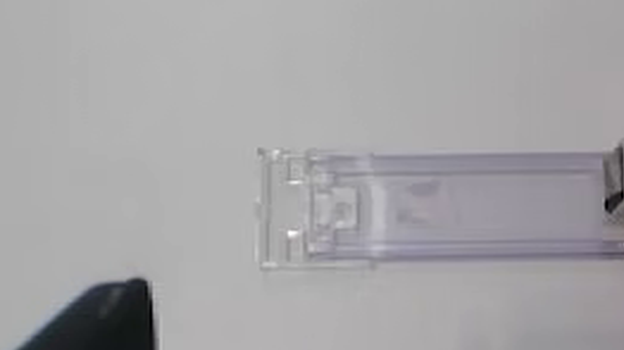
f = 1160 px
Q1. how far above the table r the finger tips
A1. The drop is 240 mm.

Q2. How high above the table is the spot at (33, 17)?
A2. Its height is 0 mm.

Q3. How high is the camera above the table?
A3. It's 363 mm up.

